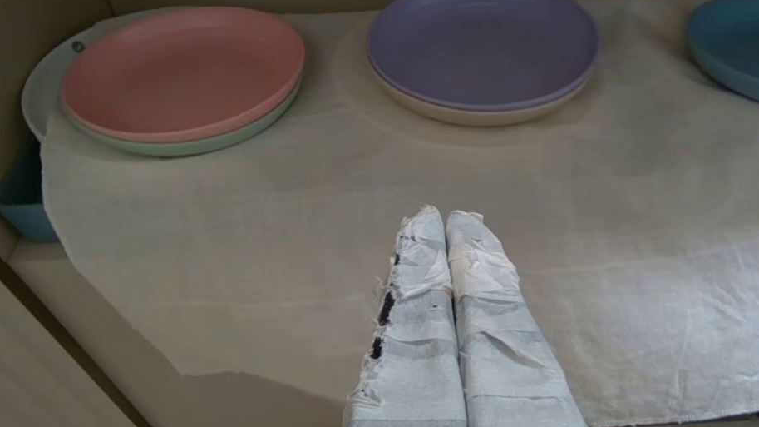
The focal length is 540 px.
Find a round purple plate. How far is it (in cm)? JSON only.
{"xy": [481, 46], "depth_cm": 49.2}
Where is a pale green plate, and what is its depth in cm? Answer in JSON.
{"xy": [167, 150], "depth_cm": 39.9}
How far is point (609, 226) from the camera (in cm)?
40.7
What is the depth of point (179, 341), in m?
0.490
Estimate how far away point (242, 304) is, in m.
0.435
